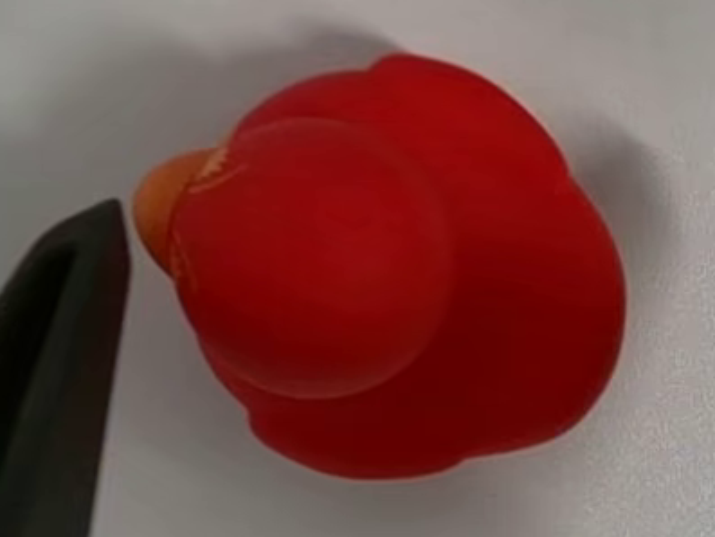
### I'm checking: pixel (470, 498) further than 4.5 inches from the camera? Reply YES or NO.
YES

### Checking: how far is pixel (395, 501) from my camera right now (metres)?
0.152

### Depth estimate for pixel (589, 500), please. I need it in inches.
5.9

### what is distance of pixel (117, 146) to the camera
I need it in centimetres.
15.1

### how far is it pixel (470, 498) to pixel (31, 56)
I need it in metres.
0.081

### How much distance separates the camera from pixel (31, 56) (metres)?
0.150

